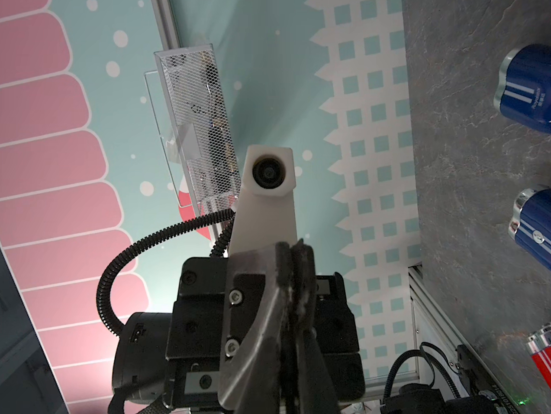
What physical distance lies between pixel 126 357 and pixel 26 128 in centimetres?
65.4

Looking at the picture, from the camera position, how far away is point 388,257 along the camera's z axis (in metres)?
0.675

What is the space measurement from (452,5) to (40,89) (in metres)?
0.751

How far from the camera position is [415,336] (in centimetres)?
72.3

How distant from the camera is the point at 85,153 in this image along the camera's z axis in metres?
0.643

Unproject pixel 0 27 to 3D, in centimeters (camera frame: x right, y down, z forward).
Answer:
(-54.0, -33.0, 57.9)

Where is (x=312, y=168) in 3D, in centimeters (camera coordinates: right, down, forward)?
(8.3, -7.9, 62.7)

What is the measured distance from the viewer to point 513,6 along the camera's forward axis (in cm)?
25.1

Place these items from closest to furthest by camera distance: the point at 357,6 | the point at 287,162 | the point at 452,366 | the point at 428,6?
the point at 287,162, the point at 428,6, the point at 452,366, the point at 357,6

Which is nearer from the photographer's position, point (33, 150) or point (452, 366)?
point (452, 366)

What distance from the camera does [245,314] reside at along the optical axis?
0.144m

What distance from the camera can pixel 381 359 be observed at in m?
0.753

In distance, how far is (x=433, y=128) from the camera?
44.0 cm

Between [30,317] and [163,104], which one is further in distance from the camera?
[30,317]

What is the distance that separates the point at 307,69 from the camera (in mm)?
573

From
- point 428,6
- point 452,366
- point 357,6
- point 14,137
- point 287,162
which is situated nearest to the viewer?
point 287,162

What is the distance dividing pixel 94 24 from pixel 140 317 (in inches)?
23.32

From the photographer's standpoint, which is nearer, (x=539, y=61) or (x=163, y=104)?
(x=539, y=61)

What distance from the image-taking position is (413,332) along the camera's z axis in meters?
0.728

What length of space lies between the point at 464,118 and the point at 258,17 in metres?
0.411

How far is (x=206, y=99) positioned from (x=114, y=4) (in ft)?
1.003

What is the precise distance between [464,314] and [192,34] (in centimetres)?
67.0

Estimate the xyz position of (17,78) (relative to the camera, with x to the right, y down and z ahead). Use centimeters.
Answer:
(-52.5, -24.6, 60.5)
